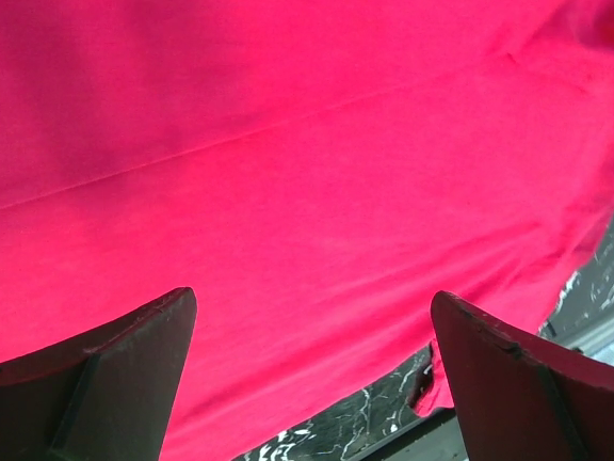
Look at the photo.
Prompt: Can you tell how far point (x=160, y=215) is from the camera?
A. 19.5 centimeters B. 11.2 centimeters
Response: A

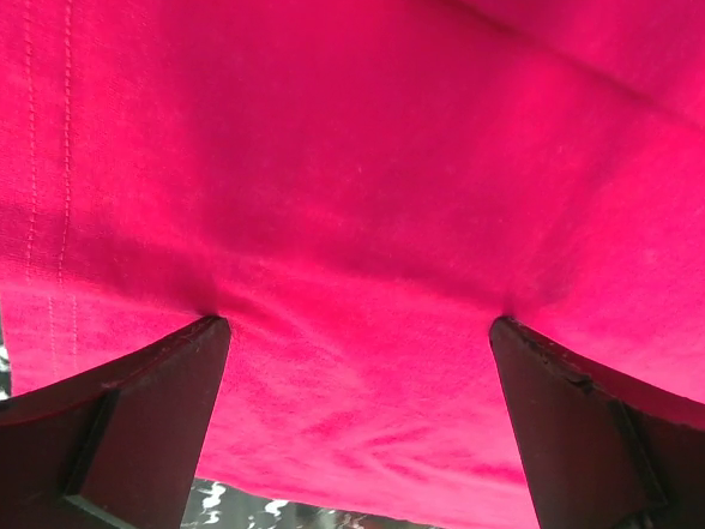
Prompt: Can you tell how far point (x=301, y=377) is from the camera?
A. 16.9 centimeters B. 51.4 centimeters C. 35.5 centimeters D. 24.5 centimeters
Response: A

